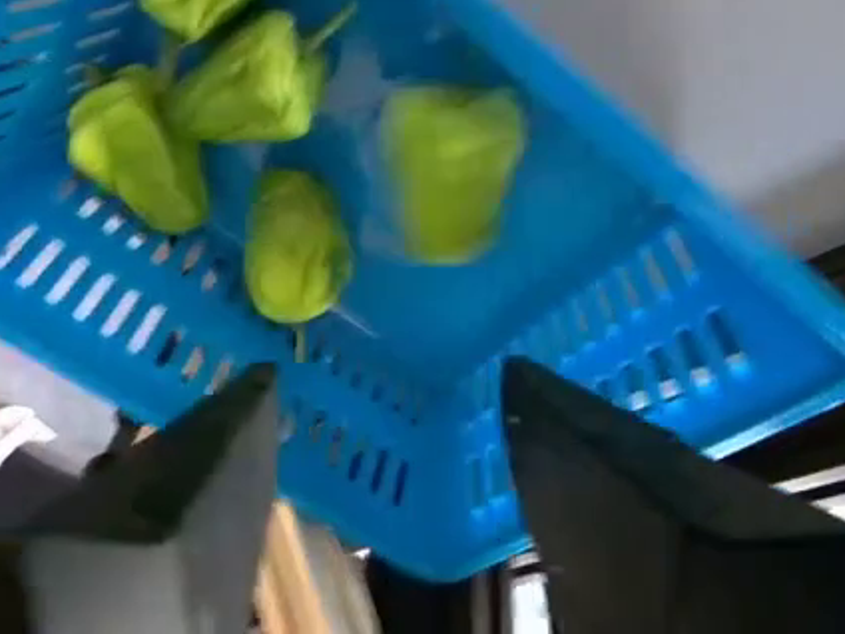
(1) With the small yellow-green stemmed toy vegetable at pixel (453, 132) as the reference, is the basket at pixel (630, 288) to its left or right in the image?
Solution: right
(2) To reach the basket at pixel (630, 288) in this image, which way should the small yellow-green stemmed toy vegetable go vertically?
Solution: down
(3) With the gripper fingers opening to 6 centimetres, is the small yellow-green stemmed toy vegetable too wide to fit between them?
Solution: no
